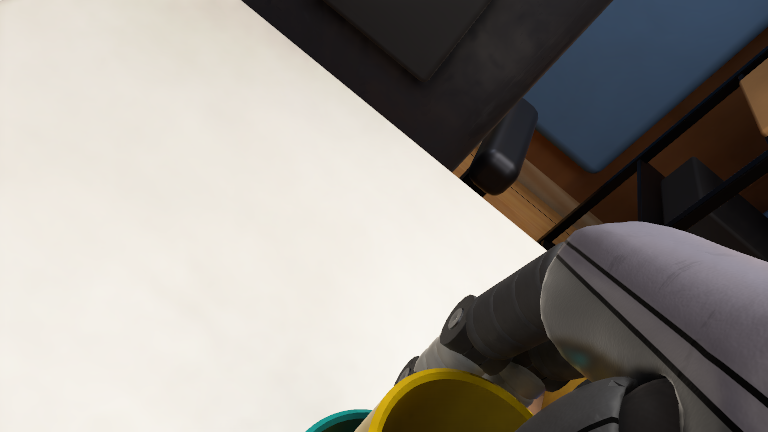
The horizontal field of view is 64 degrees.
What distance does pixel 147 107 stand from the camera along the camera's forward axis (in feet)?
1.122

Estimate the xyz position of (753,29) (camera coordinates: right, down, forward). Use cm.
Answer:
(104.0, -52.5, 172.0)

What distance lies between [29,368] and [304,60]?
30.6cm

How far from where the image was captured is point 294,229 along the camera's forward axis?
34.7cm

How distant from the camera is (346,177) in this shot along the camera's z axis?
0.404 m

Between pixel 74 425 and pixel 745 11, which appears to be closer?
pixel 74 425

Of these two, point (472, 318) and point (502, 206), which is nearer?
point (472, 318)

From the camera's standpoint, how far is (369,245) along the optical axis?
374mm

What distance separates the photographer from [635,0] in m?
1.779

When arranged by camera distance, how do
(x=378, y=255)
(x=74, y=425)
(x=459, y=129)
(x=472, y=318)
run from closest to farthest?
(x=472, y=318), (x=74, y=425), (x=378, y=255), (x=459, y=129)

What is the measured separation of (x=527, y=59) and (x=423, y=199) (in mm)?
183

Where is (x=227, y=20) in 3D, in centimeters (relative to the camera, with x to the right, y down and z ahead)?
(-11.3, -14.1, 44.2)

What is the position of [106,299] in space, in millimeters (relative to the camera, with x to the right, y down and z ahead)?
(-117, 35, 258)

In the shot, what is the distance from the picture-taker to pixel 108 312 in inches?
10.04

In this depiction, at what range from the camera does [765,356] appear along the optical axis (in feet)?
0.197

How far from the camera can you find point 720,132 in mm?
2035

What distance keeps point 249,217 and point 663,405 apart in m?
0.284

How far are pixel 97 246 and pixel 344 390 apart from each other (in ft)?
0.432

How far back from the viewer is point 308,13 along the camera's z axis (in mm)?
573

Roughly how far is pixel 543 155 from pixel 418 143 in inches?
69.94

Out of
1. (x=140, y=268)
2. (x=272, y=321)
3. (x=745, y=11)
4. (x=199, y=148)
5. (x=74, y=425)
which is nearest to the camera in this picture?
(x=74, y=425)

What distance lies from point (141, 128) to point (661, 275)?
0.302 metres

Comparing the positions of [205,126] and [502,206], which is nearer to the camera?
[205,126]
